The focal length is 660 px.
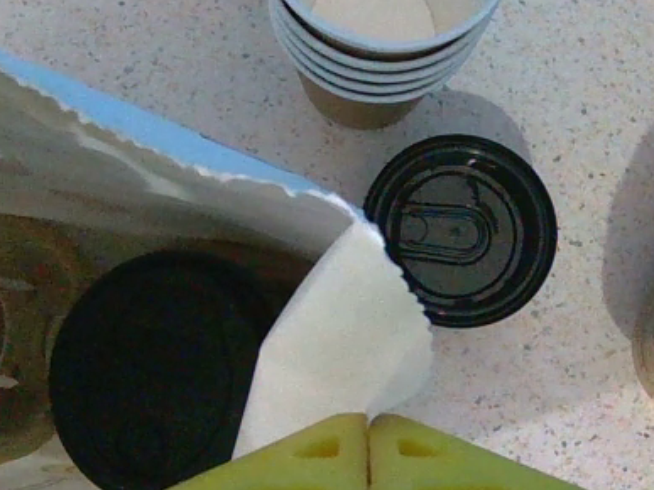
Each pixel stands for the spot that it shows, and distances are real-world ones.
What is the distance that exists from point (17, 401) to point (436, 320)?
194 mm

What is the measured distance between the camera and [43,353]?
0.33 metres

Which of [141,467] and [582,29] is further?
[582,29]

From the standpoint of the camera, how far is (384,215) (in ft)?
1.01

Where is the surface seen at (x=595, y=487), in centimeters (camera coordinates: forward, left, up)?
(32.9, -13.4, -12.1)

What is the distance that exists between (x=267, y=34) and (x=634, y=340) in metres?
0.24

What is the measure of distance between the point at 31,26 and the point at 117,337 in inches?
8.51

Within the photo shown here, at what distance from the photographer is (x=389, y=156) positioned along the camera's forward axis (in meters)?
0.35

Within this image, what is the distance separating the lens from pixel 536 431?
0.33 meters

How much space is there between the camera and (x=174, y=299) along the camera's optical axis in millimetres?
226

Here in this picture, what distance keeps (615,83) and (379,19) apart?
151 mm

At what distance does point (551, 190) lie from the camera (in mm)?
349

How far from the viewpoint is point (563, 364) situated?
0.34 m

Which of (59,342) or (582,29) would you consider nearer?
(59,342)

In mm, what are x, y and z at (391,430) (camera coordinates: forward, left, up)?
(85, -8, -23)

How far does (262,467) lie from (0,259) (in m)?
0.28

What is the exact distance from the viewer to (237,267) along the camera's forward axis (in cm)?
23.9

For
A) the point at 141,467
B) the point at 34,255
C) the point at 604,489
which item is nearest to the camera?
the point at 141,467

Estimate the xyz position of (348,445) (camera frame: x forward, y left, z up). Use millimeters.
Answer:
(81, -3, -24)

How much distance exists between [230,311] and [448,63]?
116 millimetres

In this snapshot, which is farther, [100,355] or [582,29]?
[582,29]

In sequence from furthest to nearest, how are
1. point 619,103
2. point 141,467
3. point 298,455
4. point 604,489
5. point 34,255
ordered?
point 619,103 → point 604,489 → point 34,255 → point 141,467 → point 298,455

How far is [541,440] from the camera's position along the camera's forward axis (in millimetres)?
332
